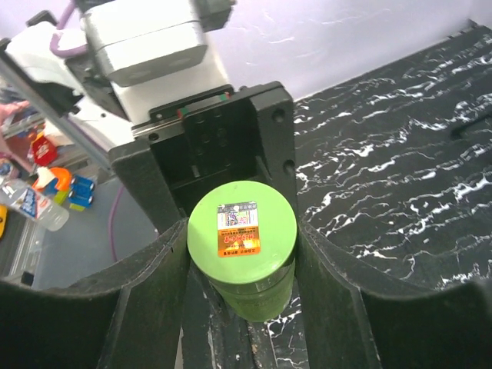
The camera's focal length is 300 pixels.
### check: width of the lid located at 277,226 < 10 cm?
Yes.

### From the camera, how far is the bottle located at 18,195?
~70.3 cm.

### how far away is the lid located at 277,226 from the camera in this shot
~13.0 cm.

